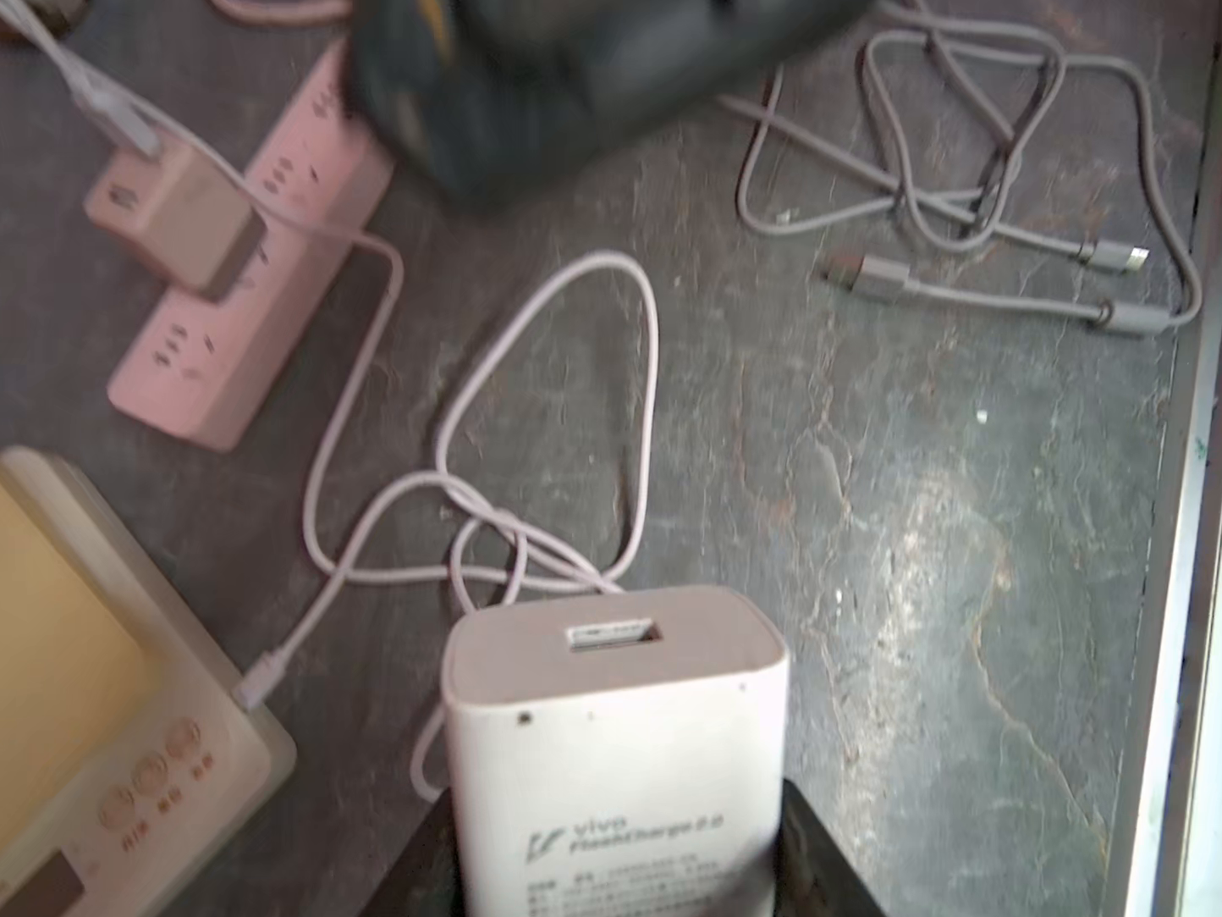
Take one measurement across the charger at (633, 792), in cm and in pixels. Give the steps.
True size ~ 4.3 cm
Opposite edges: (451, 792), (782, 792)
Size in pixels = 782 - 451 = 331 px
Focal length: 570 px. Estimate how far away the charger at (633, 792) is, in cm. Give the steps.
Depth = focal length * true size / size in pixels = 570 * 4.3 / 331 = 7.4 cm
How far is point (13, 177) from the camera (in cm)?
29.1
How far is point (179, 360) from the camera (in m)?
0.23
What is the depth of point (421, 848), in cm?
7.9
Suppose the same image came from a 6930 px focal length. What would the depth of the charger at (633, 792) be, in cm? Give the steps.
Depth = focal length * true size / size in pixels = 6930 * 4.3 / 331 = 90.0 cm
